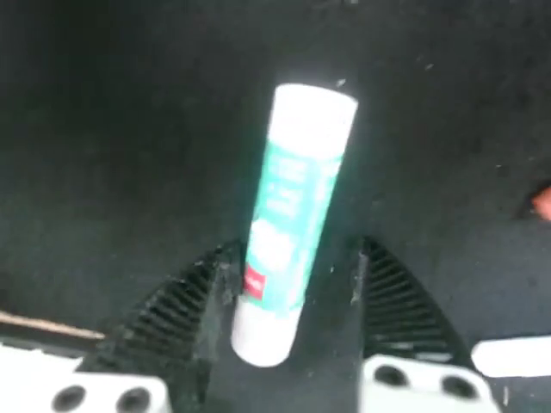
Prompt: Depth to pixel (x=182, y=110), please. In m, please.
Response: Approximately 0.106m.

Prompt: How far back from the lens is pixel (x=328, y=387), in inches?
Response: Approximately 6.0in.

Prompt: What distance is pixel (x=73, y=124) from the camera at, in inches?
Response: Approximately 4.2in.

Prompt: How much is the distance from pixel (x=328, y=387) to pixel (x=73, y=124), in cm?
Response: Approximately 12.8cm.

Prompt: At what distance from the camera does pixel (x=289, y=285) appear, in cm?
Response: Approximately 11.8cm.

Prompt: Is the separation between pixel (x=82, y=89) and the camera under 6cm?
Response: Nope.

